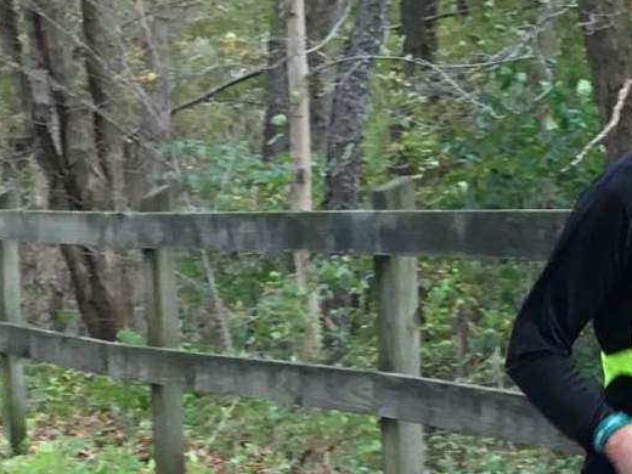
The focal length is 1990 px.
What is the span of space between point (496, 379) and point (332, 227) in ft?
13.6

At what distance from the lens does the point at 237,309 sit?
1324 cm

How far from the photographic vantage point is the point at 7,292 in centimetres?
967

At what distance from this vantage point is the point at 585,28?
12816mm

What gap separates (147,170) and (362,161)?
192 centimetres

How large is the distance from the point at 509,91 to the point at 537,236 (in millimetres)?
7527

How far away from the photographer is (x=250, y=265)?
13138 millimetres

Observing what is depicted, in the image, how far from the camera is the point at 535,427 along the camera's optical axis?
5.54m

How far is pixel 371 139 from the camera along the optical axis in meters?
14.1

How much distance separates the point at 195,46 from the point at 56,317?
4414mm

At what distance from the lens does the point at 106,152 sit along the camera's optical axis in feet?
44.5

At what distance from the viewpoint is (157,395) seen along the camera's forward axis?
26.1ft

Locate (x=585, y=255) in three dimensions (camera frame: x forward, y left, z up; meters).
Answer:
(3.41, -0.46, -0.03)

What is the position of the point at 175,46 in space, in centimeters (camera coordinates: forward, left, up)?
(1647, 116, 156)

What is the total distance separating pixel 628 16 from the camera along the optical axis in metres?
13.9

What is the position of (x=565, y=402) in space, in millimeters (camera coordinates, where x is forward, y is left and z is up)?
(3357, -421, -281)
